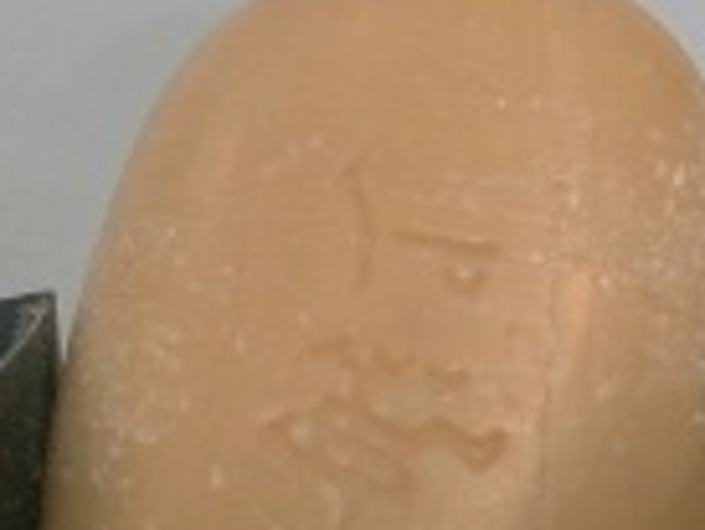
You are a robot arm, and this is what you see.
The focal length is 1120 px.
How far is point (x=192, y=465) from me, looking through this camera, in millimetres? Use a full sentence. Measured from the camera, point (x=192, y=465) is 78 millimetres away.
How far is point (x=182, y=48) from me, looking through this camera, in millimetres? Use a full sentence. Measured from the camera, point (x=182, y=48) is 185 millimetres away.
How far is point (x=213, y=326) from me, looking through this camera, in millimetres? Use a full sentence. Measured from the camera, point (x=213, y=326) is 83 millimetres away.
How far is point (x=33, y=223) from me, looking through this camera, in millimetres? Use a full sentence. Measured from the camera, point (x=33, y=223) is 173 millimetres away.
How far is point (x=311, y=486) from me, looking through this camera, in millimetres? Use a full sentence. Measured from the camera, point (x=311, y=486) is 75 millimetres away.
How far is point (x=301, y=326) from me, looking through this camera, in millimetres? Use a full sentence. Measured from the camera, point (x=301, y=326) is 81 millimetres away.
